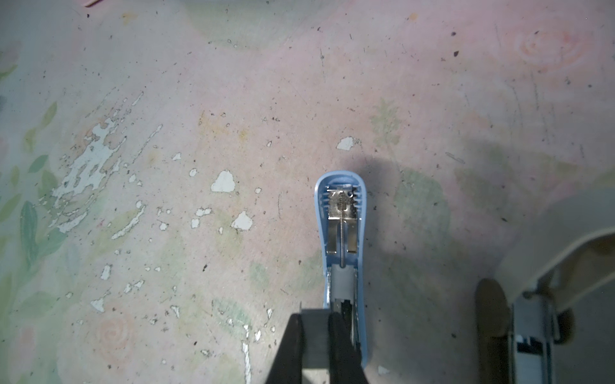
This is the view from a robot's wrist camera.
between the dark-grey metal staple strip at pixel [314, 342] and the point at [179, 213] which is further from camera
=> The point at [179, 213]
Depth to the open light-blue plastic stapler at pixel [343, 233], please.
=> 13.0 centimeters
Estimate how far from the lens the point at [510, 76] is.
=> 14.3 centimeters
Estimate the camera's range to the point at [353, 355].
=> 7.0 centimeters
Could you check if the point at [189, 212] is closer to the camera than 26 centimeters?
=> Yes
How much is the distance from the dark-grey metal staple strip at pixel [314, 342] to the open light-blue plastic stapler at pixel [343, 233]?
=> 6.0 centimeters
